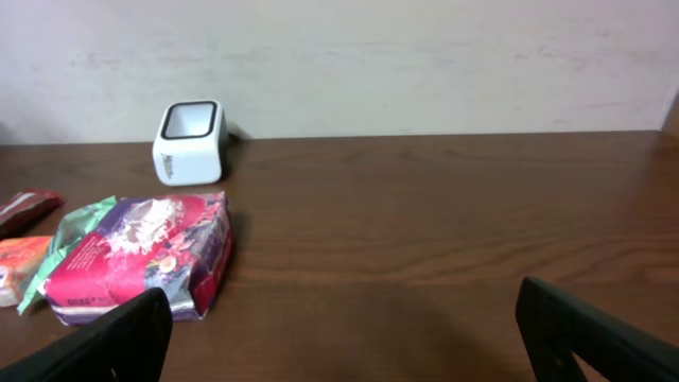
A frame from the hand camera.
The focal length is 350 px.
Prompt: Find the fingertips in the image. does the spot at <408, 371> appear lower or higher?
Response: lower

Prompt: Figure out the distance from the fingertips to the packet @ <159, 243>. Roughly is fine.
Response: roughly 24 centimeters

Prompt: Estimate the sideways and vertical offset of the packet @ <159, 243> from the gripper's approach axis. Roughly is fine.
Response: 15 centimeters to the left; 9 centimeters down

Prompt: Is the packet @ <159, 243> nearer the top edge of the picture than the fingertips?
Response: yes

